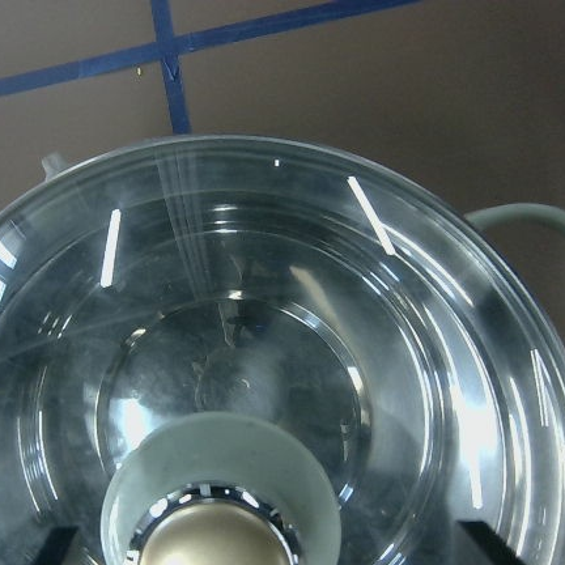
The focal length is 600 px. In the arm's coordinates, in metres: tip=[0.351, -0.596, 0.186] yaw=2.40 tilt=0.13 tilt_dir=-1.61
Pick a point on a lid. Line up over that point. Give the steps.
Lid: pixel (228, 300)
Going straight down, the gripper lands at: (263, 537)
Gap right in the picture ≈ -0.018 m
Gap up in the picture ≈ 0.067 m
Picture right, in the arm's axes = (cos(yaw), sin(yaw)) = (cos(2.40), sin(2.40)) = (-0.737, 0.675)
Picture up, in the arm's axes = (-sin(yaw), cos(yaw)) = (-0.675, -0.737)
Move = gap right * picture right + gap up * picture up = -0.018 * (-0.737, 0.675) + 0.067 * (-0.675, -0.737) = (-0.032, -0.062) m
Goal = tip + move = (0.351, -0.596) + (-0.032, -0.062) = (0.319, -0.658) m
Distance to move = sqrt((-0.032)^2 + (-0.062)^2) = 0.070 m
Already lined up (within 0.02 m)? 0.070 >= 0.02, so no
